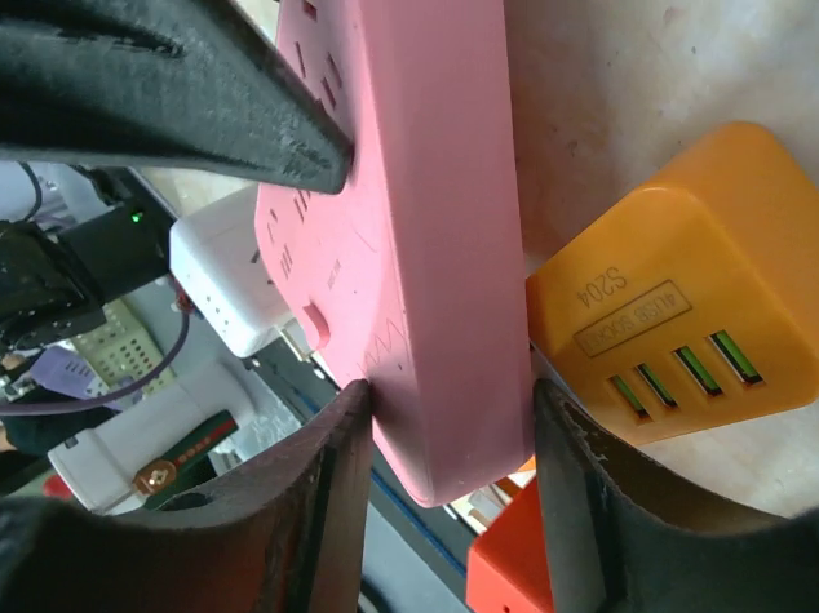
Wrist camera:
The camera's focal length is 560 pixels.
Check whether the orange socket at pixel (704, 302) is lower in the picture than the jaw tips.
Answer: no
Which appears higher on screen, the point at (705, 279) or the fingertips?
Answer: the point at (705, 279)
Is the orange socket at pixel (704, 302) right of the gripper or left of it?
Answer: right
